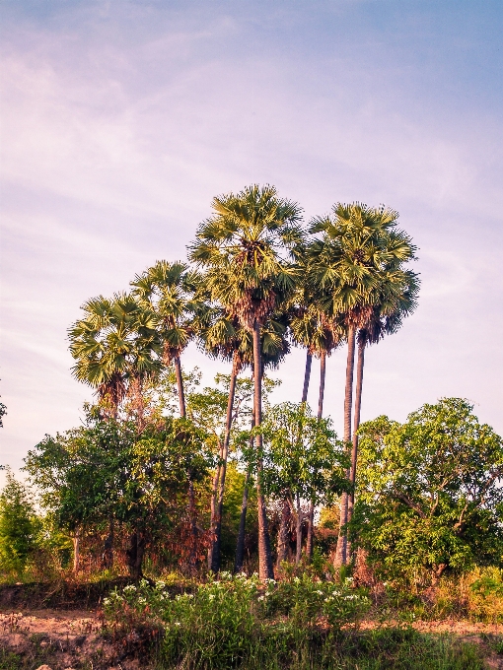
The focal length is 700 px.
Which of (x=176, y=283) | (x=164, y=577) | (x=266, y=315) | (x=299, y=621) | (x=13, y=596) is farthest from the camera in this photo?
(x=176, y=283)

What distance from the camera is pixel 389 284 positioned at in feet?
111

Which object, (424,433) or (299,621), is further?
(424,433)

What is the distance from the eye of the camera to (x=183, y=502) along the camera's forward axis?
85.7 feet

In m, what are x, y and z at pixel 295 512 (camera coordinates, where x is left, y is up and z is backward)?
(-1.72, -6.98, -27.41)

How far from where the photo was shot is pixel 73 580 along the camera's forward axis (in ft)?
71.1

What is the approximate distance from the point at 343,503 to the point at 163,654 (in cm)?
2000

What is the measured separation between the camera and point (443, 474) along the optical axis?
22.6m

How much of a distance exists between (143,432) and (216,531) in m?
11.0

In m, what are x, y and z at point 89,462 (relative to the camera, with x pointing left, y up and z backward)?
(5.49, -4.33, -23.66)

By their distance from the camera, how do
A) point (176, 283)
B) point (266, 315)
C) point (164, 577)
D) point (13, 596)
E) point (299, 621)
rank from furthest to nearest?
point (176, 283)
point (266, 315)
point (164, 577)
point (13, 596)
point (299, 621)

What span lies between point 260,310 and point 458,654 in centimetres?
1958

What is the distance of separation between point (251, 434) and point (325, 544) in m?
13.0

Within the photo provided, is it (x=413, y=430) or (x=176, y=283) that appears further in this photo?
(x=176, y=283)

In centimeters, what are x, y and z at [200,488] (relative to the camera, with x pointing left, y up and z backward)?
(185, -559, -2545)

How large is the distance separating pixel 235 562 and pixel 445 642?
2365cm

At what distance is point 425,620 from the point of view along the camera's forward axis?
712 inches

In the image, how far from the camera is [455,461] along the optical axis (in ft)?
73.8

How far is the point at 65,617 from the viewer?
59.4 ft

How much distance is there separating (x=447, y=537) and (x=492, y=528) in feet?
6.01

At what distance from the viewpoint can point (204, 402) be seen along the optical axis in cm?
3772

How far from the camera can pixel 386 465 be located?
75.2 ft
